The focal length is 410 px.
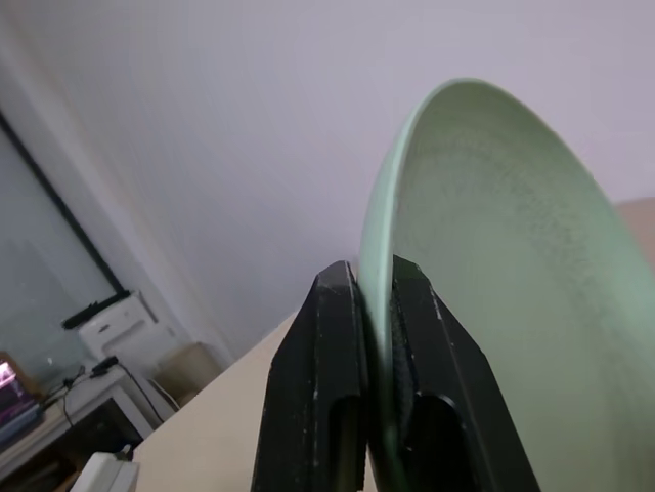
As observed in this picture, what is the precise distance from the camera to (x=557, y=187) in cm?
18.9

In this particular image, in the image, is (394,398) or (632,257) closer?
(394,398)

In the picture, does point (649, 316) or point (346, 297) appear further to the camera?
point (649, 316)

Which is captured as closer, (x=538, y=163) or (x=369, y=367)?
(x=369, y=367)

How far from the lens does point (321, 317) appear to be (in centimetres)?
6.8

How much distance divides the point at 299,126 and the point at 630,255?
29.48 inches

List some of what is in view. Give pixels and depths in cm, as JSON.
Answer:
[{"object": "green plate", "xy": [491, 256], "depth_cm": 16.0}]

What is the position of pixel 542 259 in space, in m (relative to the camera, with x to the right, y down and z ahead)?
(0.101, 0.006, 0.183)

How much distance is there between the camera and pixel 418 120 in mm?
109

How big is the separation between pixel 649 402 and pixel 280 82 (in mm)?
817

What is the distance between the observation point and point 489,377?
6.2 cm

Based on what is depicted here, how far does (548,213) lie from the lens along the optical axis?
188mm

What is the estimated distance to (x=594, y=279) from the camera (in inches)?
7.55

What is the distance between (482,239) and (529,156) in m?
0.055

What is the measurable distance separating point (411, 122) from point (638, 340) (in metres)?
0.159

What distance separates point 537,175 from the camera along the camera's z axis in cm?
18.5

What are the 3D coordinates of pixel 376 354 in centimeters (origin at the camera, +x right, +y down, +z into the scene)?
(0.9, 1.9, 7.0)

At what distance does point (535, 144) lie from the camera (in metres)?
0.181
